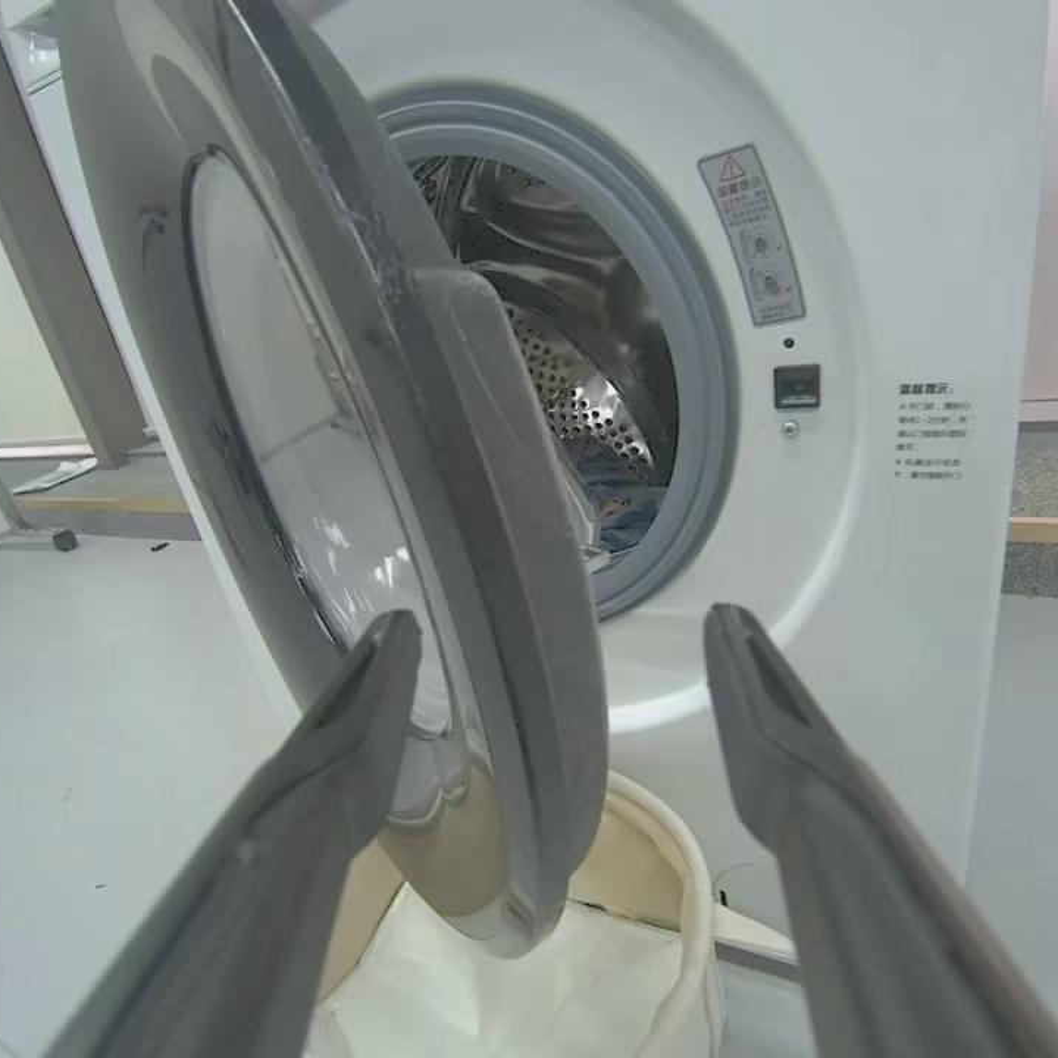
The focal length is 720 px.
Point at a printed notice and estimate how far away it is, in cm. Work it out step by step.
Position in the image: (935, 409)
Endpoints: (933, 382), (933, 482)
Span in the image = 482 - 382 = 100 px
Actual span ~ 4.7 cm
Depth = focal length * actual span / span in the image = 720 * 4.7 / 100 = 33.8 cm
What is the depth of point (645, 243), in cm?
35.7
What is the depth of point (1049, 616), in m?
0.904
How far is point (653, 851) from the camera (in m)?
0.496
